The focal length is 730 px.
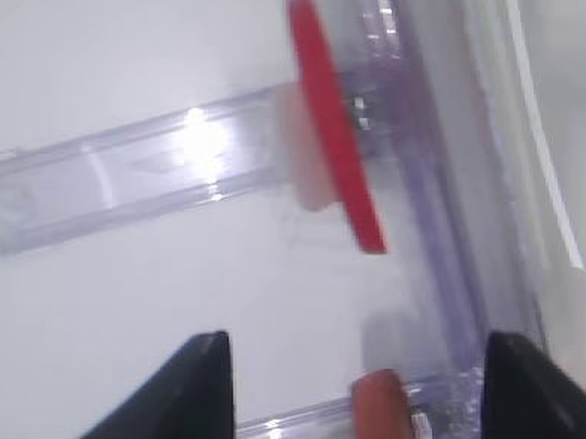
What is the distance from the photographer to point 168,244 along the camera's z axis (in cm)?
28.1

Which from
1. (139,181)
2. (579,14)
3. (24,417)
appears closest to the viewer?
(579,14)

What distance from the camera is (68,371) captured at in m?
0.298

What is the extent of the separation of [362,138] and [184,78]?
67 millimetres

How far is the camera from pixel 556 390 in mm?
94

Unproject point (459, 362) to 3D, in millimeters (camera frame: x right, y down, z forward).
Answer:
(67, 57, 291)

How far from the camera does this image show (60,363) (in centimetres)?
29.7

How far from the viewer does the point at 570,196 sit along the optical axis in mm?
269

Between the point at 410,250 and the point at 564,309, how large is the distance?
0.066 metres

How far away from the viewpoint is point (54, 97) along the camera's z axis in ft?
0.876

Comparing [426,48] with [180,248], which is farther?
[180,248]

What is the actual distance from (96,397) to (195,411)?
0.218m

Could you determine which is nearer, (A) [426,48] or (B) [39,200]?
(A) [426,48]

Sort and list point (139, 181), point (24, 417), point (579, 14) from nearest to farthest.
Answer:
point (579, 14) < point (139, 181) < point (24, 417)

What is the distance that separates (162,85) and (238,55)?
2.9cm

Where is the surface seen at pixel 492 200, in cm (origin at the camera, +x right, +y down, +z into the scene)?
(7.4, -0.7, 26.6)

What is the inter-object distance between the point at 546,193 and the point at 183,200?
13.6 cm

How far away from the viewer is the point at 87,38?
260 millimetres

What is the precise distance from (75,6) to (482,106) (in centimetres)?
14.5

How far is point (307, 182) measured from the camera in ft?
0.750

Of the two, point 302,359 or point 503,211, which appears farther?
point 302,359

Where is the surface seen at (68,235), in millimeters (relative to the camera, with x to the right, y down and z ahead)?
(-83, 6, 282)

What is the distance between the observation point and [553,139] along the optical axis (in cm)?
26.3
